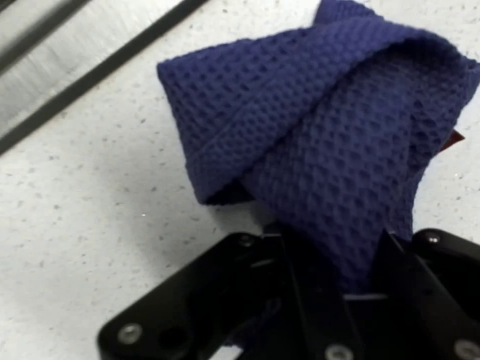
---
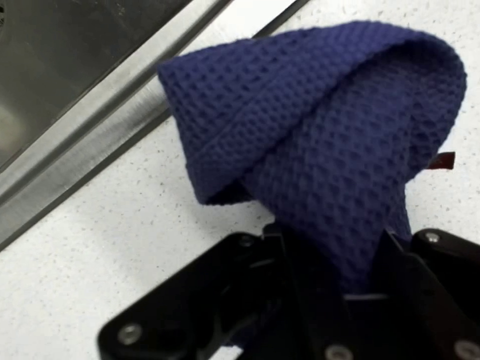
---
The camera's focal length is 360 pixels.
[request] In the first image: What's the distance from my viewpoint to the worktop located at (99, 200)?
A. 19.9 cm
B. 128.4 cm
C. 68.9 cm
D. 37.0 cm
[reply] A.
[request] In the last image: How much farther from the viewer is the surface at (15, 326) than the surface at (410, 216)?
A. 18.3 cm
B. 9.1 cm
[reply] B.
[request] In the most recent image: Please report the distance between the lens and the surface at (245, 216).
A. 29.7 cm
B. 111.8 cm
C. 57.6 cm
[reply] A.
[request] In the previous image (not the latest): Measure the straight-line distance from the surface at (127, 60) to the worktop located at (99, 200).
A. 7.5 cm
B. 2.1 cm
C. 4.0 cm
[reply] A.
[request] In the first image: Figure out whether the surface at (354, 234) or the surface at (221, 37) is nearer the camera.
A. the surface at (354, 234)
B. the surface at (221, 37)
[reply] A.
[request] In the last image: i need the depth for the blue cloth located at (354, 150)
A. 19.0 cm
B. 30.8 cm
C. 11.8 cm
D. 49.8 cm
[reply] C.
